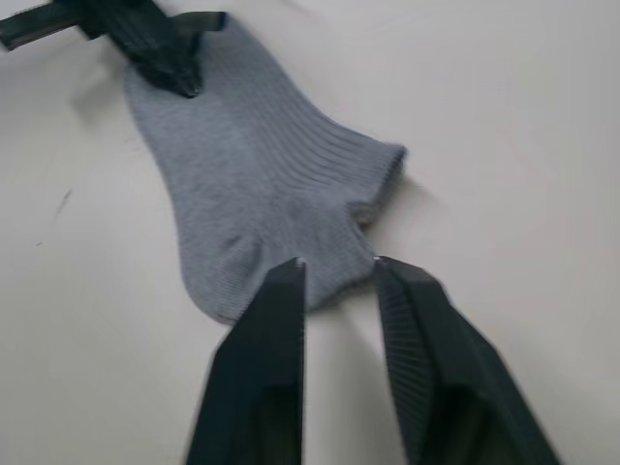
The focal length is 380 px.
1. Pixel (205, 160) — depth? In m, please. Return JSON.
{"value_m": 0.191}
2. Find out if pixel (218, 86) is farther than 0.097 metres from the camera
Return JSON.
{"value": true}
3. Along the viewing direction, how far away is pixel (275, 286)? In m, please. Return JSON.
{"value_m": 0.078}
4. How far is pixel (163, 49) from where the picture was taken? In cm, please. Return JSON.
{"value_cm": 21.4}
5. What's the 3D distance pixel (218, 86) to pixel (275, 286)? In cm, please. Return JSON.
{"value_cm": 17.3}
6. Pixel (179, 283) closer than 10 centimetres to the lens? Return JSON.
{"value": false}
